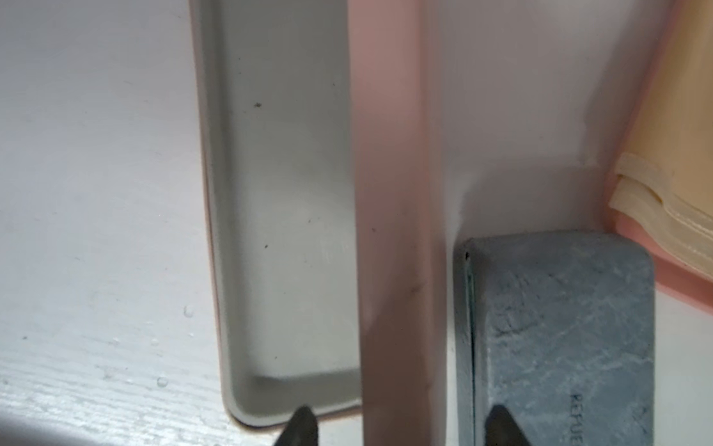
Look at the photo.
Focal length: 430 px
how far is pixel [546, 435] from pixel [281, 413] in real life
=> 0.097m
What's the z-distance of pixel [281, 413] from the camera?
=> 0.174m
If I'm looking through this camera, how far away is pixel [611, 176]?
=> 0.162m
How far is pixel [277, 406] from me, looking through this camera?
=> 0.174m
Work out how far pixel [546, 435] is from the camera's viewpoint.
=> 0.151m
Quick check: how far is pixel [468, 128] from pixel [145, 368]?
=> 0.145m
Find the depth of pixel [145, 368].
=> 0.166m
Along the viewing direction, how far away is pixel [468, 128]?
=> 0.164m
